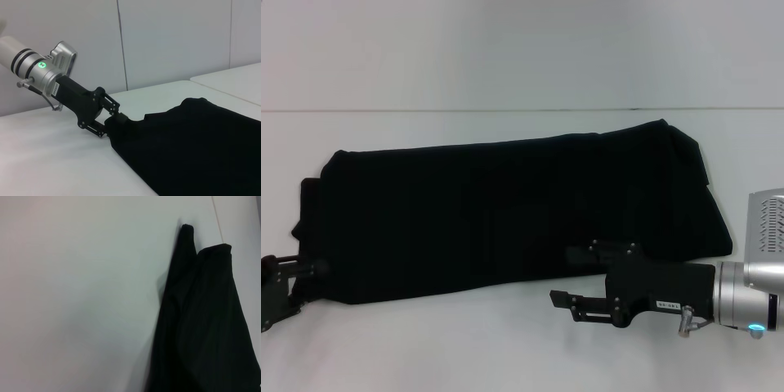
**Find the distance between the point at (177, 180) and the shirt located at (195, 142). Report lengths in metres.**
0.104m.

**I'd like to know the distance between the point at (174, 147) and the point at (196, 102). Report lengths in metres.**
0.192m.

**how far away is the point at (52, 94) from the point at (120, 68)
Report lengths in metres.**
0.340m.

**Report the depth value at the shirt located at (195, 142). Report lengths in metres.**
0.422m.

**Let me know whether the point at (84, 48) is farther from the camera than 1m.**
No.

